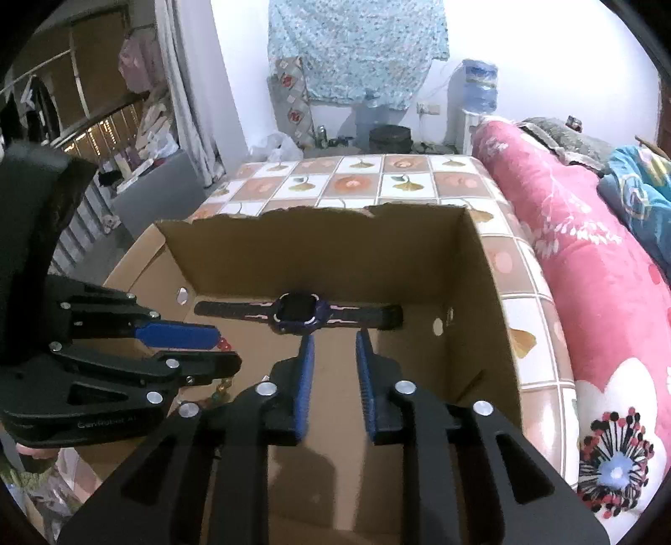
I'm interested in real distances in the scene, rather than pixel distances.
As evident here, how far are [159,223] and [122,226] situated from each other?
2144mm

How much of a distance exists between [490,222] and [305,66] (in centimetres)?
196.1

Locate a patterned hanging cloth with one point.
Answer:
(357, 46)

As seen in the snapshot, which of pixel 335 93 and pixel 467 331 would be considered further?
pixel 335 93

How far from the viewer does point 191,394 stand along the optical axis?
0.674ft

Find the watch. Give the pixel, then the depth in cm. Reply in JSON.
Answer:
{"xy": [298, 315], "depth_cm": 23.9}

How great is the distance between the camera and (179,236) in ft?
0.747

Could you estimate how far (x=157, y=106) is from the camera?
4.139 ft

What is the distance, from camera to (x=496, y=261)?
251 mm

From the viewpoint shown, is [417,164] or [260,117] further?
[260,117]

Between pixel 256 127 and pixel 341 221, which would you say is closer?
pixel 341 221

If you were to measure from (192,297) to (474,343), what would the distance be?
0.301 m

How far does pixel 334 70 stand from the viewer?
1.456 m

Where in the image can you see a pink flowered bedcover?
(587, 273)

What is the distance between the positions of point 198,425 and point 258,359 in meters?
0.172

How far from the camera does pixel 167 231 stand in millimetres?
225

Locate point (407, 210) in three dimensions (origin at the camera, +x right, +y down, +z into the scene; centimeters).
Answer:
(5.3, -4.8, 17.3)

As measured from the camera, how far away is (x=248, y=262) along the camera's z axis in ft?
0.783

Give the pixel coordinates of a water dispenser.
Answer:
[480,88]

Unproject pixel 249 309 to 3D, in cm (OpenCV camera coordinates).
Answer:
(-8.8, 3.3, 26.6)

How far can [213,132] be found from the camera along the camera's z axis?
1.474 m

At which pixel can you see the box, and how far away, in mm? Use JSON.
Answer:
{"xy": [315, 252], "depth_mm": 216}
